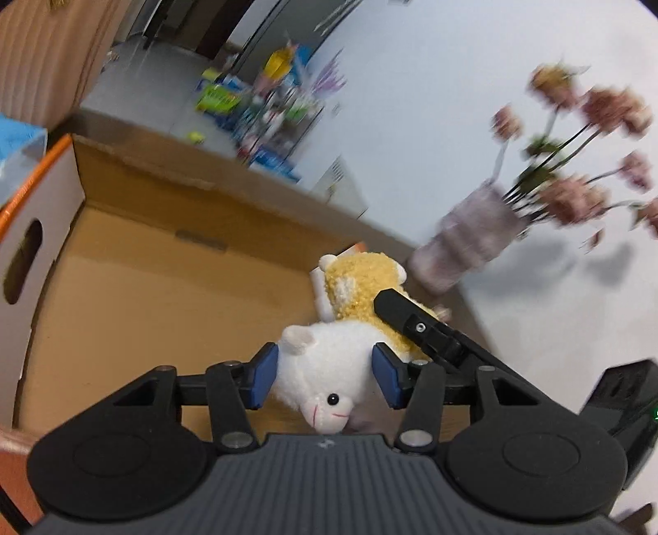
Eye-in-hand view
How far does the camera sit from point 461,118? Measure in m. 0.888 m
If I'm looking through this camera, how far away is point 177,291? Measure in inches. 9.5 in
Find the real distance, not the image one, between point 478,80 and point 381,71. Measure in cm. 66.6 cm
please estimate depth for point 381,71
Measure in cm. 133.0 cm
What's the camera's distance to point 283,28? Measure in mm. 1947 mm
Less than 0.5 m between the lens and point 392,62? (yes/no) no
